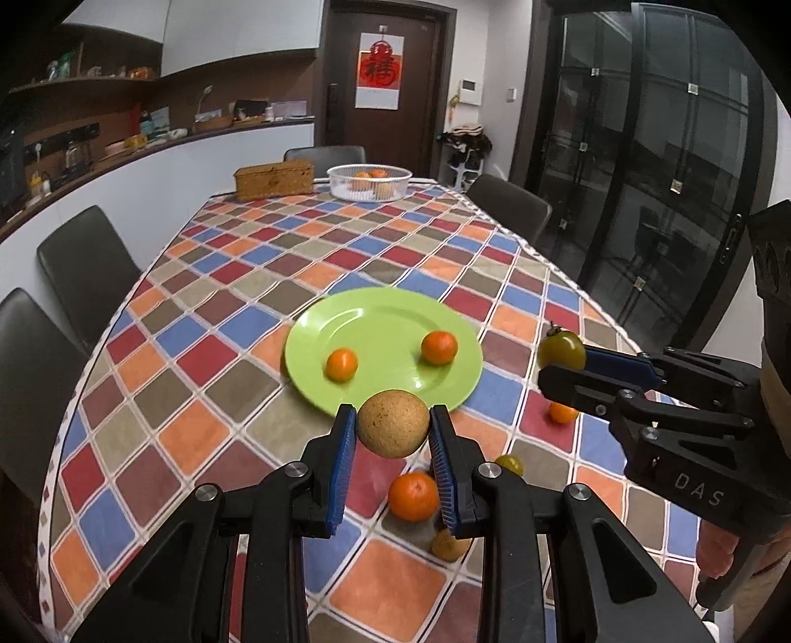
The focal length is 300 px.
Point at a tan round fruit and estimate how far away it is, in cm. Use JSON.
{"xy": [394, 418], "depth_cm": 10.7}
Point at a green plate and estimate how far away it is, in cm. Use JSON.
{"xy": [383, 324], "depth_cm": 38.6}
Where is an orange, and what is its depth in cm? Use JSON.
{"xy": [413, 496], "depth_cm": 19.9}
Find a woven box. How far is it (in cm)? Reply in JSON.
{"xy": [289, 177], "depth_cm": 81.2}
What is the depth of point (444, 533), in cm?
18.8
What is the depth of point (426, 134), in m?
2.074
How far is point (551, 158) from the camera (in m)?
1.478
